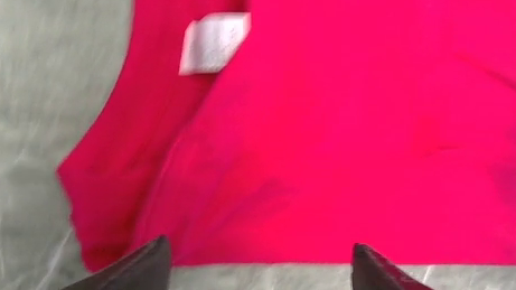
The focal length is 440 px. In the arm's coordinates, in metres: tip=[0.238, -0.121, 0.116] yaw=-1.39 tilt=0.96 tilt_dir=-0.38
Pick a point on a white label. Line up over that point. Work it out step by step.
White label: at (214, 41)
Spot straight below the gripper: (177, 223)
Offset right in the image ≈ 0.023 m
Offset up in the image ≈ 0.086 m
Image right, in the arm's axes = (cos(yaw), sin(yaw)) = (cos(-1.39), sin(-1.39)) = (0.180, -0.984)
Image up, in the arm's axes = (-sin(yaw), cos(yaw)) = (0.984, 0.180)
Move = offset right × image right + offset up × image up = 0.023 × (0.180, -0.984) + 0.086 × (0.984, 0.180) = (0.089, -0.007) m
Target = tip + move = (0.238, -0.121) + (0.089, -0.007) = (0.327, -0.128) m
Length of the move = √(0.089² + (-0.007)²) = 0.089 m
Lined up before moving (within 0.02 m)? 0.089 ≥ 0.02, so no
